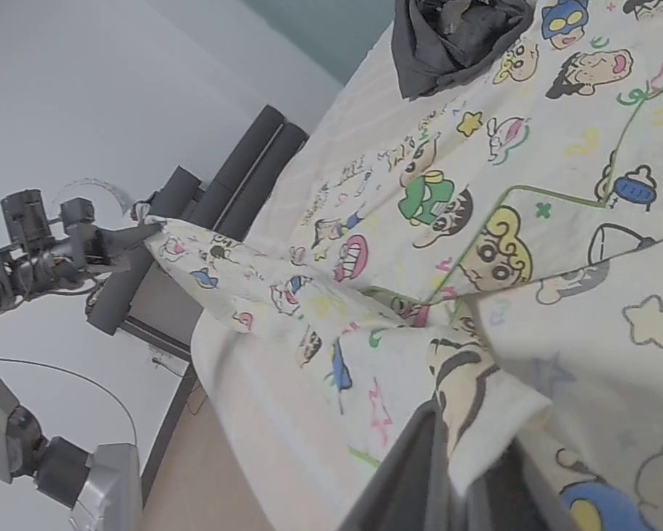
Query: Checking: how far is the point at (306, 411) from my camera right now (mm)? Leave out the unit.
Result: 290
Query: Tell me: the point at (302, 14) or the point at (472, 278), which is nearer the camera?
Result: point at (472, 278)
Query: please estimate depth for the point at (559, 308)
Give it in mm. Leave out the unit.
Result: 146
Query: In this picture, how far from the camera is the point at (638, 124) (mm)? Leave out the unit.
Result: 115
